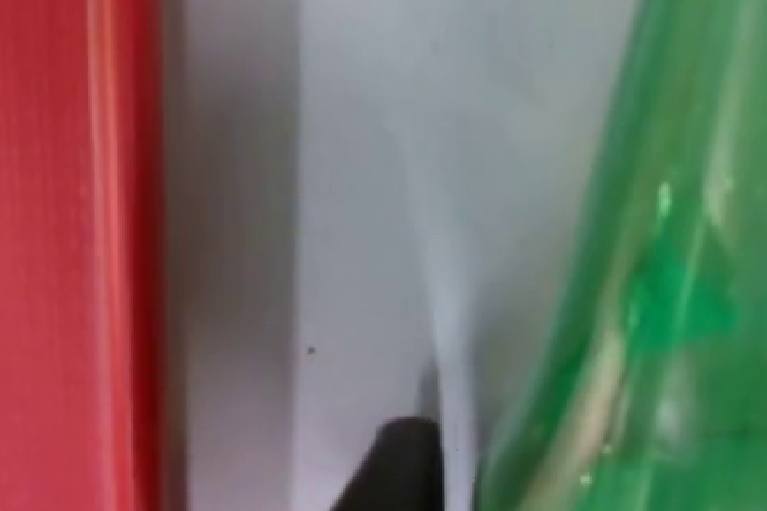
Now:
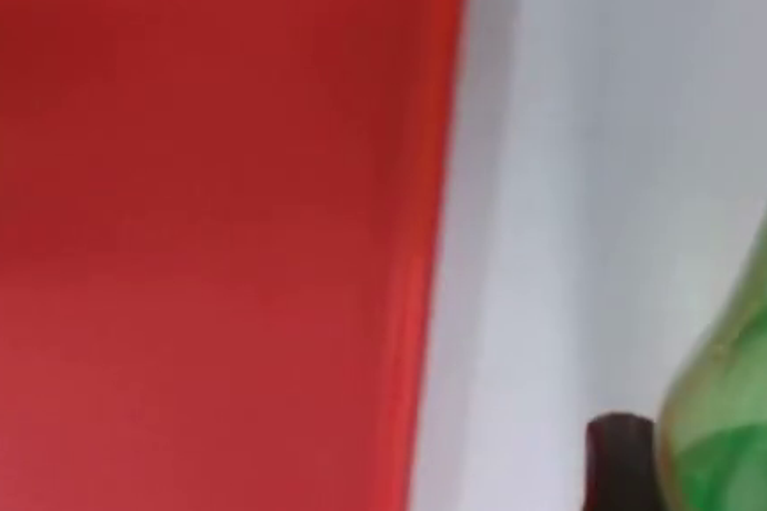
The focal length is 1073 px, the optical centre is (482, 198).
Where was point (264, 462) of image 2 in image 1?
out of view
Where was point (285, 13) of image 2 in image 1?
out of view
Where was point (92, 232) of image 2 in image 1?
out of view
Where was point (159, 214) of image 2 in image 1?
out of view
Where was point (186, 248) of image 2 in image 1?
out of view
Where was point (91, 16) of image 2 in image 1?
out of view
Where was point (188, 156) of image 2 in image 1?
out of view
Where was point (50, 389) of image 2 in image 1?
out of view
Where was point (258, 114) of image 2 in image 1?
out of view
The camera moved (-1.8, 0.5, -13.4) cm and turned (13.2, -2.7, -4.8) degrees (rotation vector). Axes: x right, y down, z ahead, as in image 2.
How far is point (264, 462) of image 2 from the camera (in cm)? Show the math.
Same point in image 1: out of view, so can't triangulate
Estimated depth ≈ 25.4 cm
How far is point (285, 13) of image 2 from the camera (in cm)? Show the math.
Same point in image 1: out of view, so can't triangulate
Estimated depth ≈ 24.0 cm
